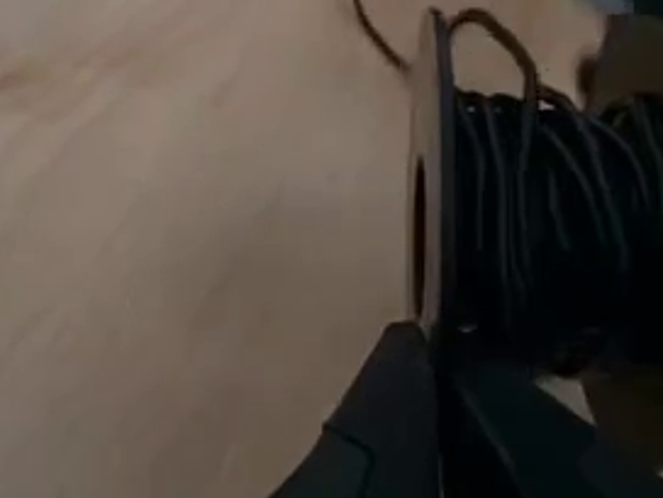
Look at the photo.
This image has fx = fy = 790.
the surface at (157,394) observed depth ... 6 inches
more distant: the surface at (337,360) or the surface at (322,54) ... the surface at (322,54)
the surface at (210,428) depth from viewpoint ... 6 inches
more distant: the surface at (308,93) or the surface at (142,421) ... the surface at (308,93)
